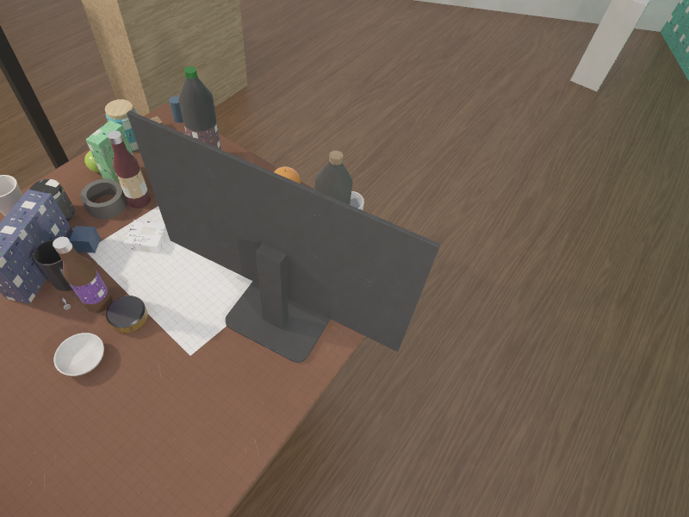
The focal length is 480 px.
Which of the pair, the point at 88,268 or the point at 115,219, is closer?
the point at 88,268

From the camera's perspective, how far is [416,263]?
766 millimetres

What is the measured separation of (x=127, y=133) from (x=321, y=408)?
4.184 feet

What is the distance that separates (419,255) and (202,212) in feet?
1.520

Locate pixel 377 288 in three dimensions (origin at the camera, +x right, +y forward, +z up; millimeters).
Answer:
(60, 868, -54)

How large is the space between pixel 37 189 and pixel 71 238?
0.153 metres

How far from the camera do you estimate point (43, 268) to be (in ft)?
3.548

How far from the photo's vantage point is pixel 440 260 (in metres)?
2.502

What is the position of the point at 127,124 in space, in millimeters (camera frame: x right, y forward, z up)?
(-621, 1371, 383)

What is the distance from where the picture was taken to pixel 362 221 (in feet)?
2.474

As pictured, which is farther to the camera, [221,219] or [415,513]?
[415,513]

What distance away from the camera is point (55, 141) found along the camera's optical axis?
8.167 ft

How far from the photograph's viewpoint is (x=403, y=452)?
1.916 m

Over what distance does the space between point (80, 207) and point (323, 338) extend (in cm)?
76.7

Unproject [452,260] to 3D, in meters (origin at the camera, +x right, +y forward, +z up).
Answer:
(0.565, 2.508, -0.011)

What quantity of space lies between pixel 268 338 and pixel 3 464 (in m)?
0.558

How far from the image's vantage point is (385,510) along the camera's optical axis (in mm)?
1788

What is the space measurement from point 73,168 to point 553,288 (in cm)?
217.9

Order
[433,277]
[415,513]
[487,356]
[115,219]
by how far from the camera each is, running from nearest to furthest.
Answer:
[115,219], [415,513], [487,356], [433,277]

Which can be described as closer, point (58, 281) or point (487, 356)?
point (58, 281)

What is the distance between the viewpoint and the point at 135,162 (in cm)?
122.7

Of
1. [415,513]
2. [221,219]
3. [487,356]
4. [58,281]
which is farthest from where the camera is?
[487,356]

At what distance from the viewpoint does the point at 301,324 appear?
1142 millimetres
